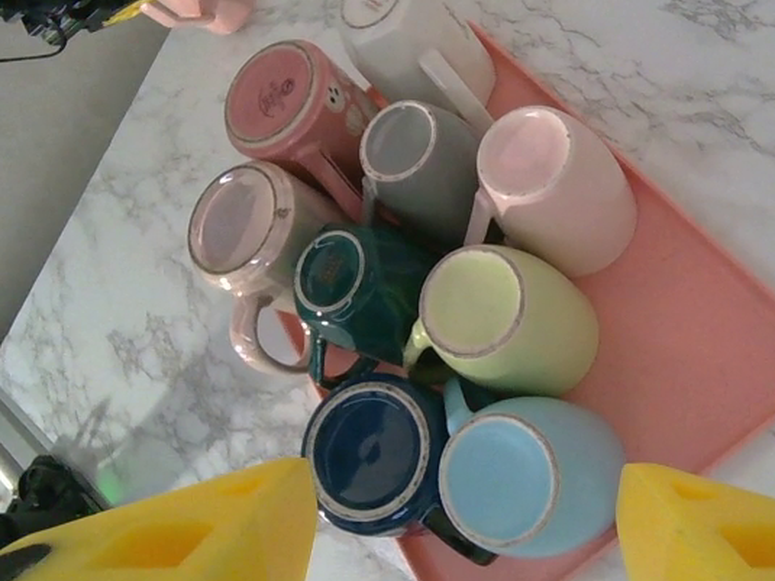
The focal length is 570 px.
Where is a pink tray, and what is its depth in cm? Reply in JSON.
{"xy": [706, 358], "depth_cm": 32.3}
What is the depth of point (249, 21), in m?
0.600
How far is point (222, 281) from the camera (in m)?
0.342
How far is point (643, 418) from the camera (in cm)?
32.8
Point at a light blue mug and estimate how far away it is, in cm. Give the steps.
Location: (532, 465)
Edges: (511, 555), (540, 398)
Size in the image = sqrt((540 - 511)^2 + (555 - 398)^2) = 160 px
Actual size: about 6.9 cm
Depth = focal length * actual size / size in the image = 570 * 6.9 / 160 = 24.6 cm
